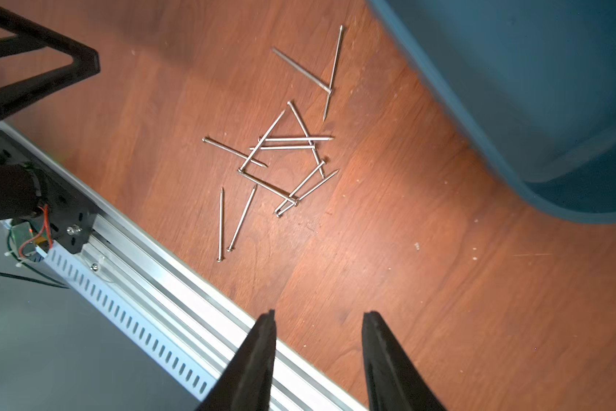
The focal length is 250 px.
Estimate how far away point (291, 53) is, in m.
0.218
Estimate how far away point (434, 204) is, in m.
0.205
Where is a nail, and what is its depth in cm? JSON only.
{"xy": [229, 248], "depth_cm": 25.5}
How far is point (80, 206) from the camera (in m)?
0.288
